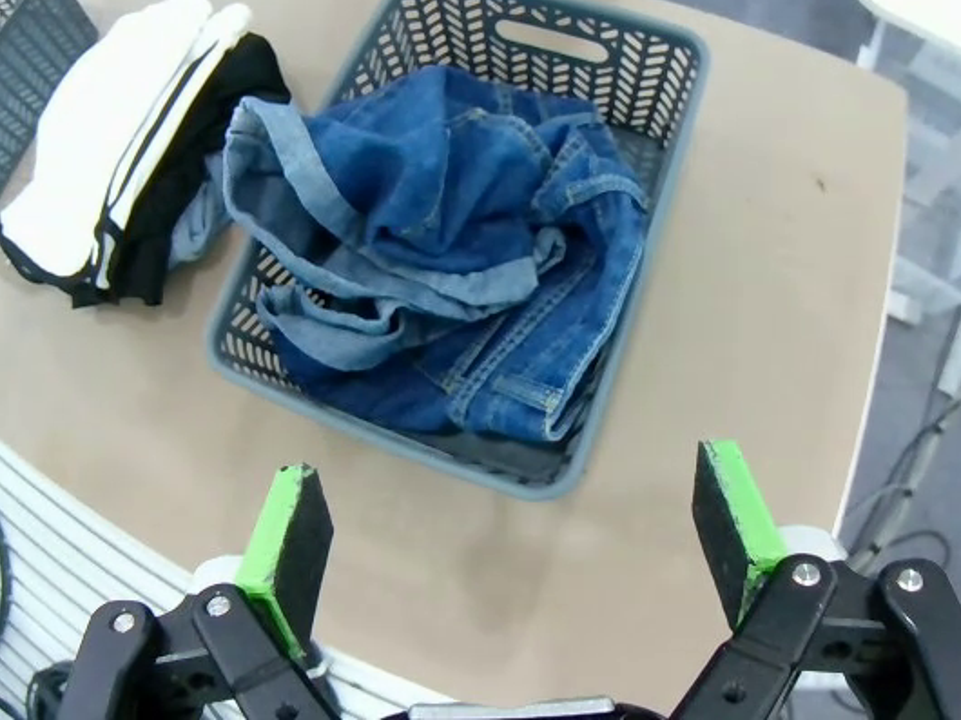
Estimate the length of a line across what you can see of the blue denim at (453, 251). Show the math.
Actual size ~ 20.5 cm
Edge pixels: (254, 236), (638, 265)
Size in the image = sqrt((638 - 254)**2 + (265 - 236)**2) = 385 px
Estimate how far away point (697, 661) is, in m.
0.40
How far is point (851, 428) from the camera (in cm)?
43.9
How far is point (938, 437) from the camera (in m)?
1.29
